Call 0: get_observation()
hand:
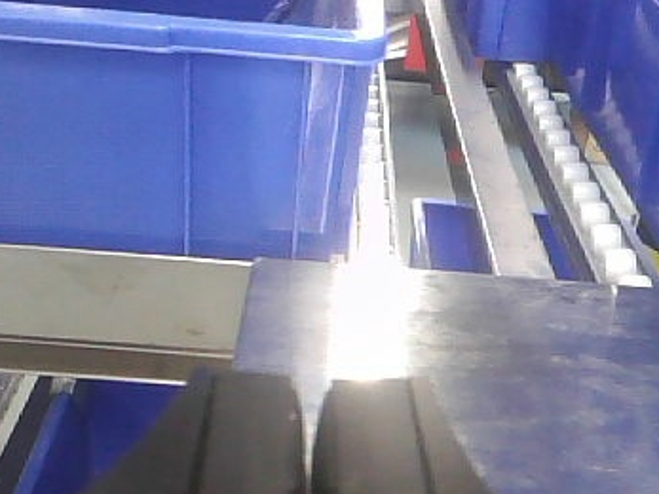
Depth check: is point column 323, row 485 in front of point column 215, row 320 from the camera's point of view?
Yes.
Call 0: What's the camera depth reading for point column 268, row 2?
The depth at point column 268, row 2 is 1.055 meters.
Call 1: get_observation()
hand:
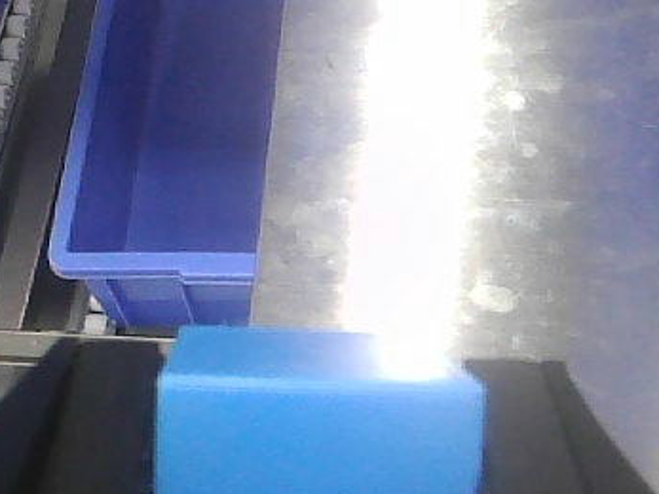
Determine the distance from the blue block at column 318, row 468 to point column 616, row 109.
A straight line from the blue block at column 318, row 468 to point column 616, row 109 would be 0.285 meters long.
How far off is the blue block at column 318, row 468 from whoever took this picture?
Looking through the camera, the blue block at column 318, row 468 is about 0.094 meters away.
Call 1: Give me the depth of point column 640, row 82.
From the look of it, point column 640, row 82 is 0.358 meters from the camera.
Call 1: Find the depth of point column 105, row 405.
The depth of point column 105, row 405 is 0.104 meters.
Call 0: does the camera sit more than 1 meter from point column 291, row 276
No.
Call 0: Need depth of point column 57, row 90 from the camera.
Relative to the camera, point column 57, row 90 sits at a depth of 0.520 meters.
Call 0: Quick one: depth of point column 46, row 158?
The distance between the lens and point column 46, row 158 is 0.543 meters.
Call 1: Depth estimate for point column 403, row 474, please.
The camera sees point column 403, row 474 at a depth of 0.096 meters.
